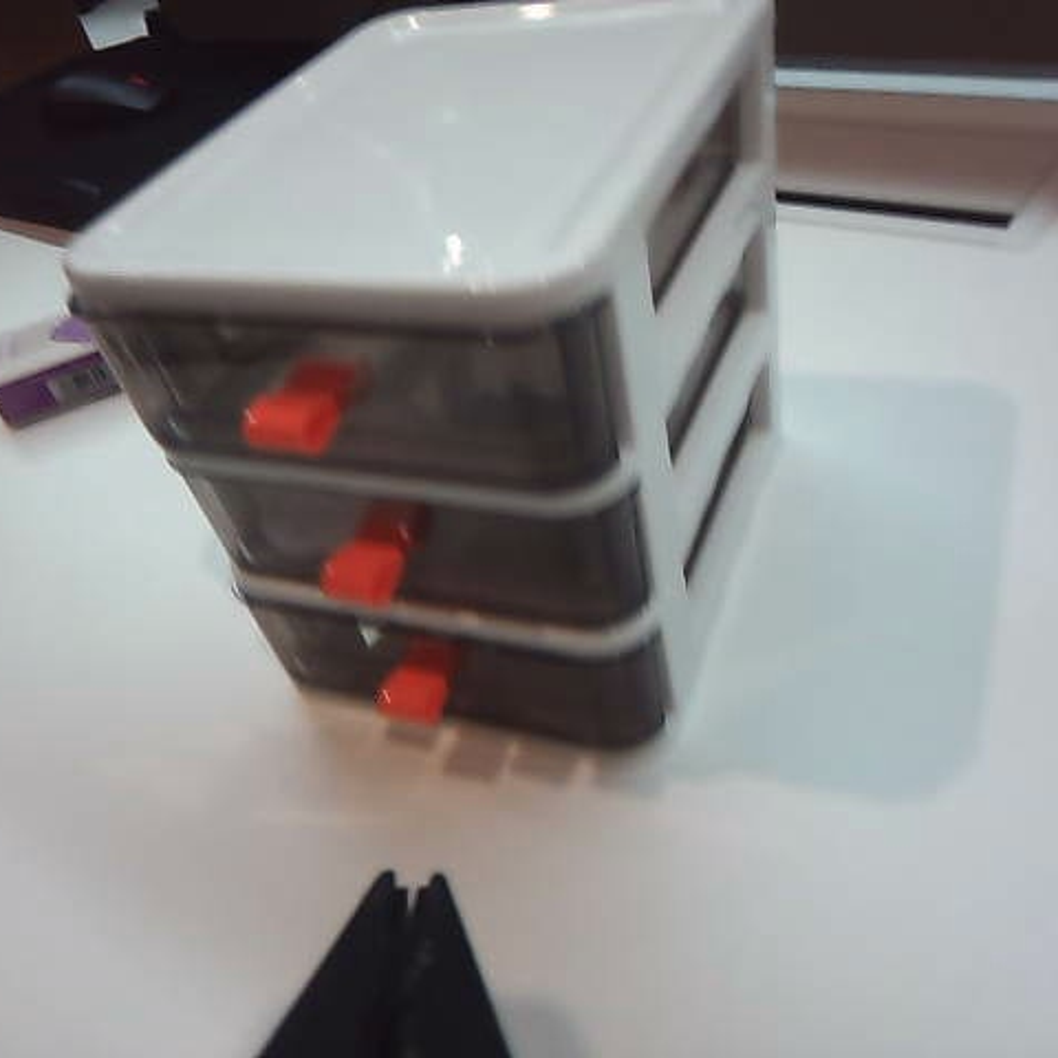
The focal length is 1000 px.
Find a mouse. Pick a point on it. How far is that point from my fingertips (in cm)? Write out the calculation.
Where the fingertips would meet: pixel (414, 916), depth: about 9.6 cm
Mouse: pixel (87, 98), depth: about 75.0 cm
Forward = object depth - fingertip depth = 75.0 - 9.6 = 65.4 cm
Right of the fingertips: about -30.4 cm
Down from the fingertips: about -35.5 cm
Total distance = sqrt(forward^2 + right^2 + down^2) = sqrt(65.4^2 + (-30.4)^2 + (-35.5)^2) = 80.4 cm
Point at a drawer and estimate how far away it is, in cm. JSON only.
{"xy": [424, 677], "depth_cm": 28.2}
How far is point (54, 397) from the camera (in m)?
0.492
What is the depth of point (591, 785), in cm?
28.3
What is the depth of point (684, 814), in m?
0.270
